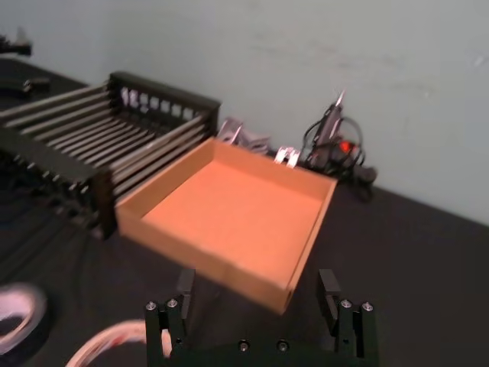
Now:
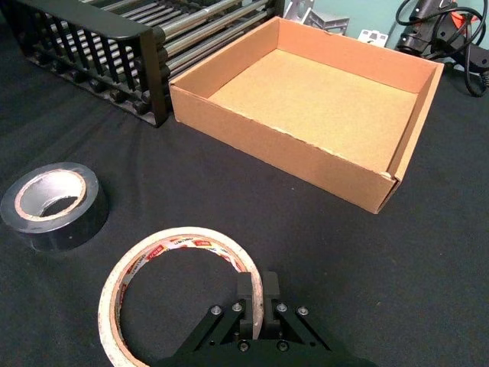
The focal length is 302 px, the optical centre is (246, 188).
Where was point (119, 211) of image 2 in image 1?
[62, 326]
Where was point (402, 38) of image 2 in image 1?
[307, 158]
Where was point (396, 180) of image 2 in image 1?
[289, 288]
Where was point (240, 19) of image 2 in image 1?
[180, 145]
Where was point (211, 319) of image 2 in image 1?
out of view
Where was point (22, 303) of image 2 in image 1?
out of view
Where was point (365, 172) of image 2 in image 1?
[268, 282]
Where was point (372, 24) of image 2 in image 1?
[288, 141]
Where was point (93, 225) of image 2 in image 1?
[36, 343]
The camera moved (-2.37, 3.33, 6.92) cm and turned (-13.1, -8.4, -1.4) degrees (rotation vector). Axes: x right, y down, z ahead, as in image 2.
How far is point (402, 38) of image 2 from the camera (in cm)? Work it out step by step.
Match in image 1: (307, 158)
Lens distortion: small
Corrected for the turn = (307, 158) rotated by (13.1, 8.4, 1.4) degrees = (361, 85)
Parallax in y = 85 - 38 = 47 px
Pixels from centre = 85 - 188 = -103 px
Depth = (focal length * move down - pixels from centre * move ahead) / parallax = (302 * 3.33 - (-103) * 6.92) / 47 = (1005.66 - (-712.76)) / 47 = 1718.42 / 47 = 36.6 cm
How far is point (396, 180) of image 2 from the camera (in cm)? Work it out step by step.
Match in image 1: (289, 288)
Lens distortion: small
Corrected for the turn = (289, 288) rotated by (13.1, 8.4, 1.4) degrees = (331, 219)
Parallax in x = 331 - 396 = -65 px
Pixels from centre = 331 - 246 = 85 px
Depth = (focal length * move right - pixels from centre * move ahead) / parallax = (302 * (-2.37) - 85 * 6.92) / (-65) = (-715.74 - 588.2) / (-65) = -1303.94 / (-65) = 20.1 cm
